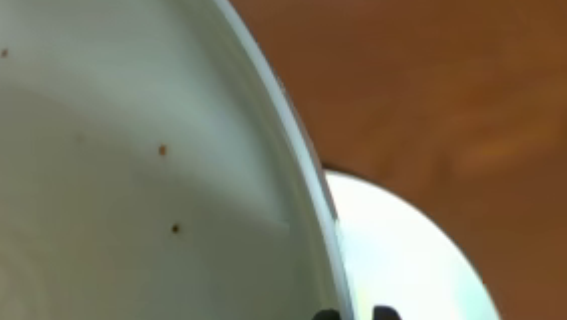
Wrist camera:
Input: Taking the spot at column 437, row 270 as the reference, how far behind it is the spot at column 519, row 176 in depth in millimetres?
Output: approx. 60 mm
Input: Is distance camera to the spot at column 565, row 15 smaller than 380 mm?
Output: nope
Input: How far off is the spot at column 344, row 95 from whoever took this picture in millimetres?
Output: approx. 369 mm
